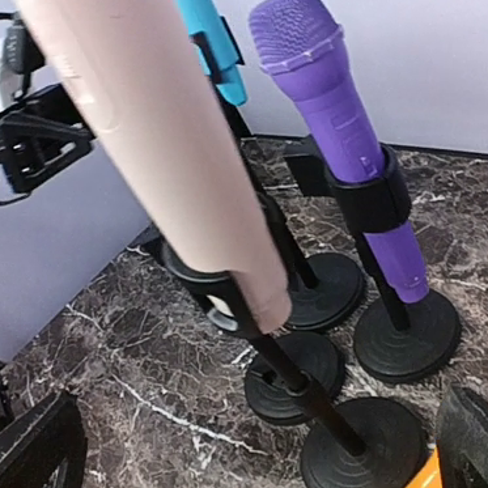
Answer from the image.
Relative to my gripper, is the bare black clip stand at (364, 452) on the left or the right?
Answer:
right
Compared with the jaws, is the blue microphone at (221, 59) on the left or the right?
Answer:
left
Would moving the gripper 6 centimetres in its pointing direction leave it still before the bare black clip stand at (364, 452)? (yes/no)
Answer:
yes
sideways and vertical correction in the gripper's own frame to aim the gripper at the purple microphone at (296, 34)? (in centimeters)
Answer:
1.7 right, 6.6 up
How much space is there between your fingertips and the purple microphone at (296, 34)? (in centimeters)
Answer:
17.6
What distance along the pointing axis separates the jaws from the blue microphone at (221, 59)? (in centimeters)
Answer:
28.9
